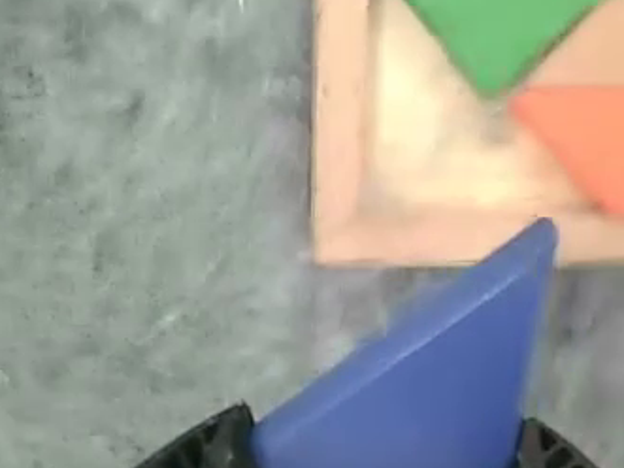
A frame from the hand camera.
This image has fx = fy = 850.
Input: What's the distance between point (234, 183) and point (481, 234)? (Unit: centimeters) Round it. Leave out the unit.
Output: 5
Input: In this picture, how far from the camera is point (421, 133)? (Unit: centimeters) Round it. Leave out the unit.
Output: 18
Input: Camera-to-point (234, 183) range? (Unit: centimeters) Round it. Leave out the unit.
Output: 18
